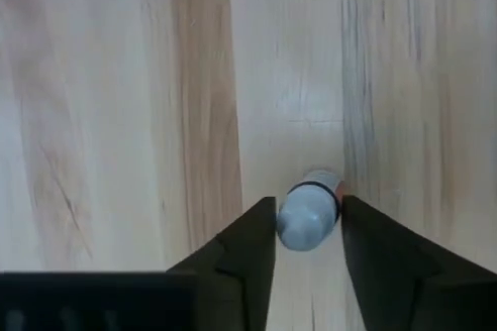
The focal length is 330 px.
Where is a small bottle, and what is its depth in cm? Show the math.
Pixel: (309, 213)
Edge pixels: (286, 199), (334, 222)
Span in pixels = sqrt((334 - 286)**2 + (222 - 199)**2) = 53 px
True span ~ 1.6 cm
Distance = focal length * true span / span in pixels = 330 * 1.6 / 53 = 10.0 cm
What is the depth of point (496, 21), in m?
0.108
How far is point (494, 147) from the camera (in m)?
0.114
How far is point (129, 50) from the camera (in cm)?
15.4
